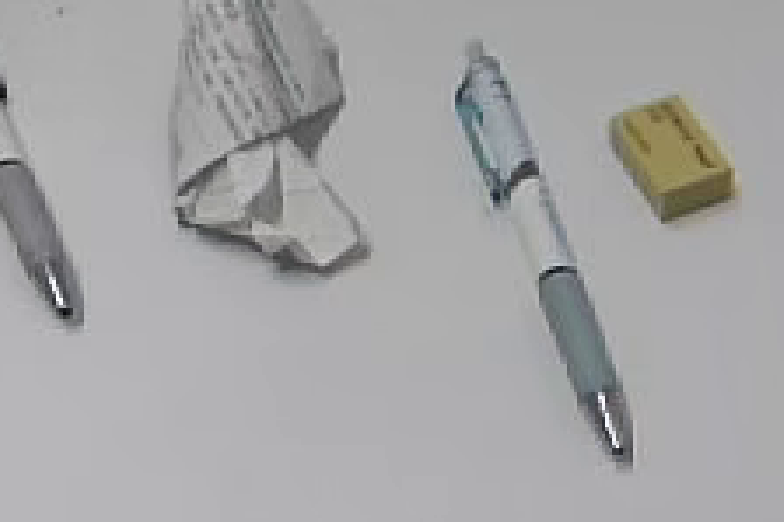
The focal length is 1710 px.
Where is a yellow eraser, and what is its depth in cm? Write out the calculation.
Pixel: (666, 141)
Opposite edges: (635, 180), (709, 134)
Span in pixels = sqrt((709 - 635)**2 + (180 - 134)**2) = 87 px
Actual span ~ 2.4 cm
Distance = focal length * actual span / span in pixels = 1710 * 2.4 / 87 = 47.2 cm
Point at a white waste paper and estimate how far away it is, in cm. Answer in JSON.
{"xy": [260, 78], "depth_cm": 44.8}
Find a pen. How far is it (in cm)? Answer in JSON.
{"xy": [488, 106], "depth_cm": 46.7}
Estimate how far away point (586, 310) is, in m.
0.419
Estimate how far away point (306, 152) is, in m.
0.472
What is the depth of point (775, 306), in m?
0.428
